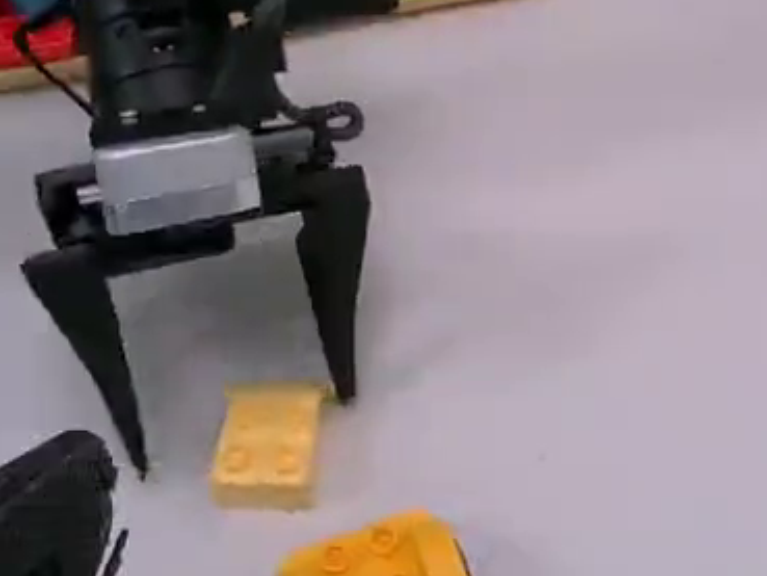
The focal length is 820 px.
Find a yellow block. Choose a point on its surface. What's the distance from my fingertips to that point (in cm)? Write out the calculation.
Where the fingertips would meet: at (503, 473), depth ≈ 9.5 cm
Yellow block: at (271, 433), depth ≈ 29.0 cm
Ahead = object depth - fingertip depth = 29.0 - 9.5 = 19.5 cm
Right of the fingertips ≈ -8.1 cm
Down from the fingertips ≈ 5.8 cm
Total distance = √(ahead² + right² + down²) = √(19.5² + (-8.1)² + 5.8²) = 21.9 cm
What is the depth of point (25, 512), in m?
0.078
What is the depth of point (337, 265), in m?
0.298
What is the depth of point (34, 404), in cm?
30.7
